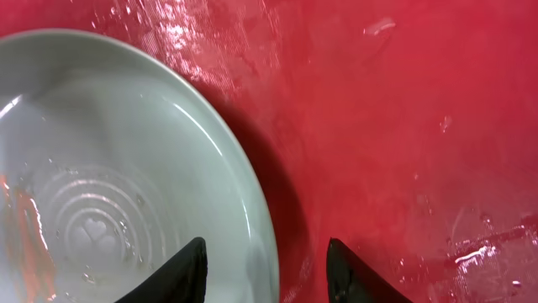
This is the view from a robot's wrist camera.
Q1. Specify the displacement of the fingertips to the white plate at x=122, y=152, resolved along the gripper's left-right, up-down and forward-back axes.
A1. left: 6.4 centimetres, up: 2.0 centimetres and forward: 3.6 centimetres

